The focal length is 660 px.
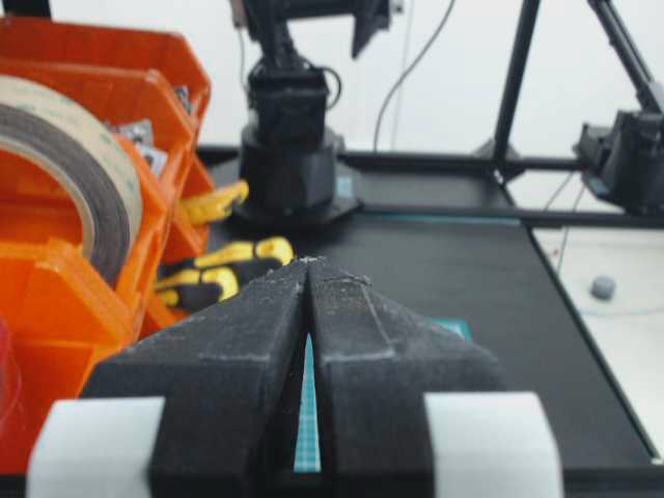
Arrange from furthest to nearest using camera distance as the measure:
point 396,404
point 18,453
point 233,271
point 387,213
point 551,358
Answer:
point 387,213, point 551,358, point 233,271, point 18,453, point 396,404

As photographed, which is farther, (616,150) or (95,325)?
(616,150)

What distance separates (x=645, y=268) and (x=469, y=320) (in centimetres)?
158.4

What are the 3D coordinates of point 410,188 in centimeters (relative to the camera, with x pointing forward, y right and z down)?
(92.0, 12.6, -8.0)

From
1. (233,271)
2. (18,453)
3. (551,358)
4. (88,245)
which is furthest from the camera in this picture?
(551,358)

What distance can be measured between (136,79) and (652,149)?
681 millimetres

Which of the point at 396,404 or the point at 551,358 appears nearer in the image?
the point at 396,404

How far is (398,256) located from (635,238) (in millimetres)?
1690

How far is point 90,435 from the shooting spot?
0.219 ft

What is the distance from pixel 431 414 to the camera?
2.71 inches

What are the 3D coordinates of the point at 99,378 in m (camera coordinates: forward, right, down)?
(0.073, -0.025, 0.015)

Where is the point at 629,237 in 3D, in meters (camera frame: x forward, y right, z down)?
(2.162, 1.015, -0.028)

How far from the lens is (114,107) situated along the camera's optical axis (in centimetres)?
41.7

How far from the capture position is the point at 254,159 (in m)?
0.776

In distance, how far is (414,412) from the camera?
0.069m

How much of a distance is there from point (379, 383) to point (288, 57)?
681 millimetres

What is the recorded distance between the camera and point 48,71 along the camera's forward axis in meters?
0.405

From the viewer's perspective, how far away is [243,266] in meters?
0.429

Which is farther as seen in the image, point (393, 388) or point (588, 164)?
point (588, 164)

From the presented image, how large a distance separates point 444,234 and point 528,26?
31.5cm

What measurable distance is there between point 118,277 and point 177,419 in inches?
9.81

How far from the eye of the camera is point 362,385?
0.236 ft

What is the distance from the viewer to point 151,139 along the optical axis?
0.404 meters
